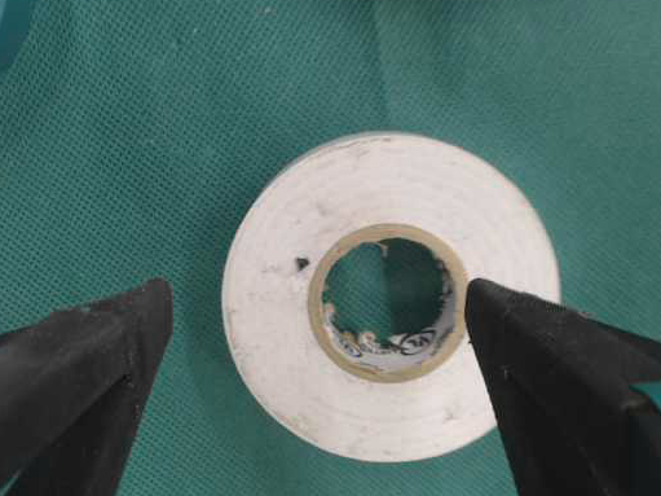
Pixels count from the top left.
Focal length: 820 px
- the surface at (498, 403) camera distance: 6 in
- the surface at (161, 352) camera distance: 6 in
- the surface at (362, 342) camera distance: 8 in
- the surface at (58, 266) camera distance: 8 in
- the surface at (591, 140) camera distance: 8 in
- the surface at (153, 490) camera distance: 8 in
